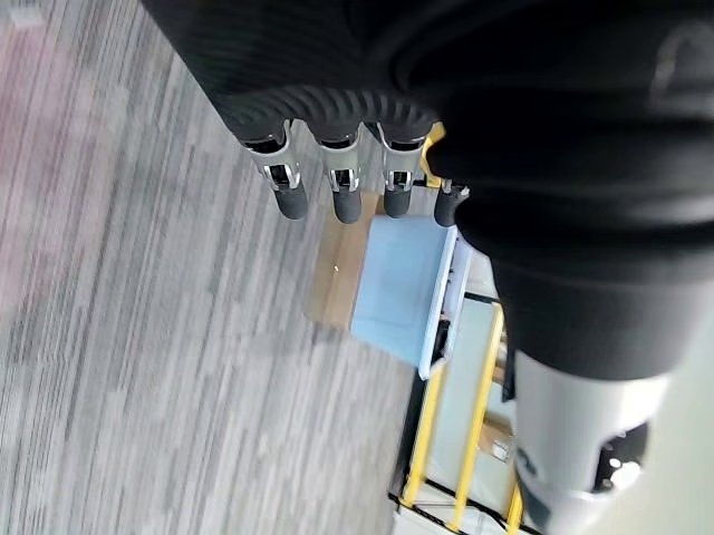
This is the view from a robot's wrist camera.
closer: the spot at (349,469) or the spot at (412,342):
the spot at (412,342)
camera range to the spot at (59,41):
42.1 cm
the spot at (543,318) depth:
6.4 cm
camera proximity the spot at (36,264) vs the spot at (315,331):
the spot at (36,264)
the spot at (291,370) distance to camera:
102.9 cm
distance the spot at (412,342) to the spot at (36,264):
69.7 cm
